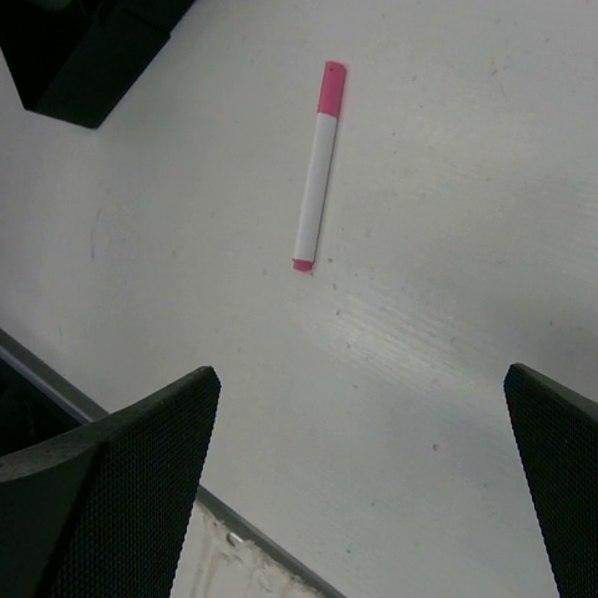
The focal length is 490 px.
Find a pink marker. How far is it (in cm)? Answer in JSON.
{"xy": [333, 86], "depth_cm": 28.1}
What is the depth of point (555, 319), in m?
0.23
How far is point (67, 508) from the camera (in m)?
0.07
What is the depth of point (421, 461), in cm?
26.8
